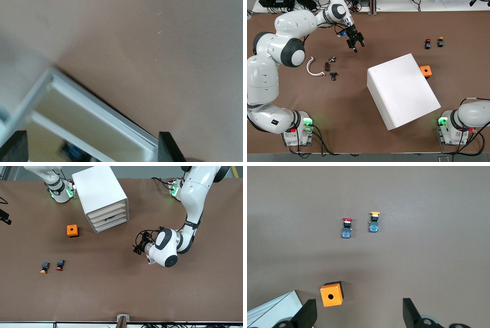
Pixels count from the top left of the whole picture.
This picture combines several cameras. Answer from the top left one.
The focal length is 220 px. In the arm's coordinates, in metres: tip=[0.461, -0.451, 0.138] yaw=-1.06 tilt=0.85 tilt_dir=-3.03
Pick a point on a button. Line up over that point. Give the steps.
Button: pixel (79, 158)
Where the gripper would land: (148, 26)
Error right in the image ≈ -0.066 m
Error up in the image ≈ -0.253 m
Image right, in the arm's axes = (cos(yaw), sin(yaw)) = (cos(-1.06), sin(-1.06)) = (0.489, -0.872)
Image up, in the arm's axes = (-sin(yaw), cos(yaw)) = (0.872, 0.489)
Move = error right · image right + error up · image up = -0.066 · (0.489, -0.872) + (-0.253) · (0.872, 0.489) = (-0.253, -0.066) m
New position = tip + move = (0.461, -0.451) + (-0.253, -0.066) = (0.208, -0.517) m
Distance to move = √((-0.253)² + (-0.066)²) = 0.261 m
Lined up before the move (within 0.02 m)? 0.261 ≥ 0.02, so no
